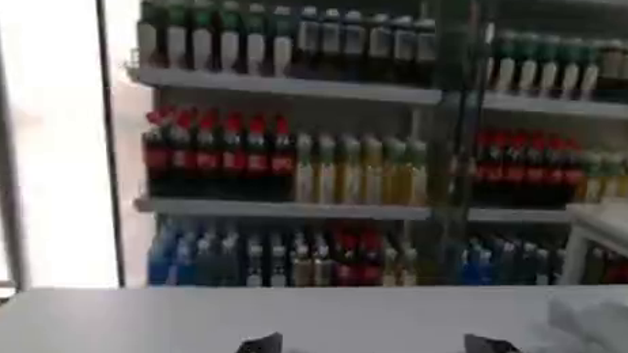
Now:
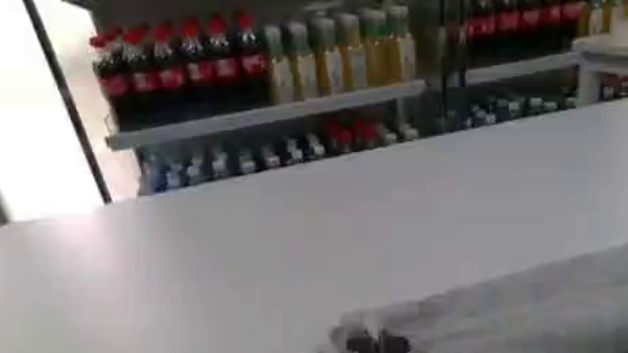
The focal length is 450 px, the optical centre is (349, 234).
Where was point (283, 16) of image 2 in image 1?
[315, 128]
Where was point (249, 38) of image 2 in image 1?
[283, 142]
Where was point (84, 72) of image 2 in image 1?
[132, 135]
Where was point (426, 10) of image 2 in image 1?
[442, 149]
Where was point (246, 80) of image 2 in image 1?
[272, 176]
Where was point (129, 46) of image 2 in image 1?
[177, 127]
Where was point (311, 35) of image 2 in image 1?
[338, 150]
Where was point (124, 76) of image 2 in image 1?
[166, 151]
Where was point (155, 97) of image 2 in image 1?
[188, 174]
